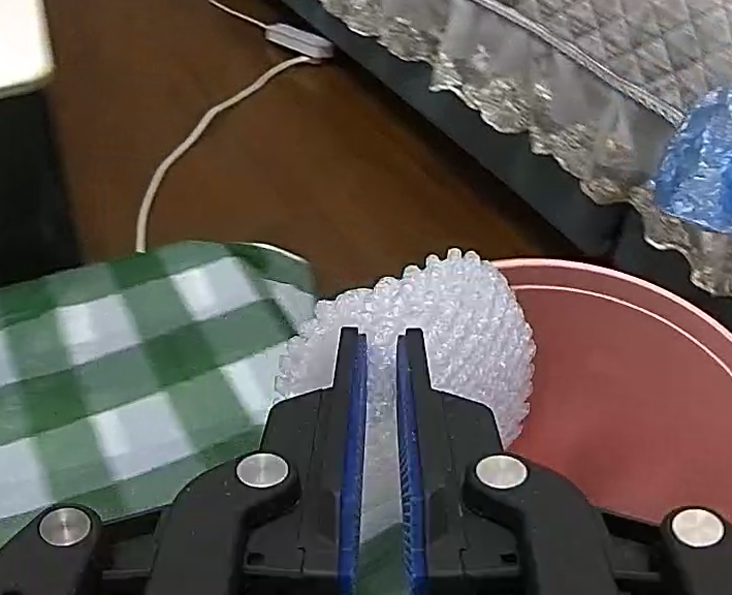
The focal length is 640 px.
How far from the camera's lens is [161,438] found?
226 millimetres

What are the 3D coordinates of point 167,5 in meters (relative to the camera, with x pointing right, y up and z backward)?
(-0.485, 0.683, -1.355)

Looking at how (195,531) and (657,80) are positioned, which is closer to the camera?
(195,531)

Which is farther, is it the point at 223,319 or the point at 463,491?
the point at 223,319

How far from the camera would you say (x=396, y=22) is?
872 millimetres

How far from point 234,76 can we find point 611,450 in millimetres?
944

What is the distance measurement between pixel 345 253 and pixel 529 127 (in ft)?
0.884

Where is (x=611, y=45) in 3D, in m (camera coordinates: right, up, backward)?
(0.247, 0.244, -0.564)

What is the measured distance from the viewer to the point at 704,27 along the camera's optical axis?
469 millimetres

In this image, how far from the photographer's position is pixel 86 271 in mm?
282

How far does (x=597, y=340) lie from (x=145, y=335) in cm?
26.8

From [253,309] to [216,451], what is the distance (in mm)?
74

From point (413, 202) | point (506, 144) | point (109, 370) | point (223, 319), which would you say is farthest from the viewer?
point (413, 202)

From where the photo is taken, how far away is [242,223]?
0.802 meters

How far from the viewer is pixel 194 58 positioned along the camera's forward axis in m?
1.147

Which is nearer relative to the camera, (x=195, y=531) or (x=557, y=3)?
(x=195, y=531)

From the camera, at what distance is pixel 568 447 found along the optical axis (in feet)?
1.449

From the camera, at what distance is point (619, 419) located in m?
0.403

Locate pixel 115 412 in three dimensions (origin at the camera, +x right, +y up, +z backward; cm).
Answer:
(-9.7, -4.7, -23.2)

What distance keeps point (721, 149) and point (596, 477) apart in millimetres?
311

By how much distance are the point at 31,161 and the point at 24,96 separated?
31 millimetres

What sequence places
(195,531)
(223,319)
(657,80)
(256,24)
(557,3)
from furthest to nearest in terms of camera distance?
(256,24), (557,3), (657,80), (223,319), (195,531)

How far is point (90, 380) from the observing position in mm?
241
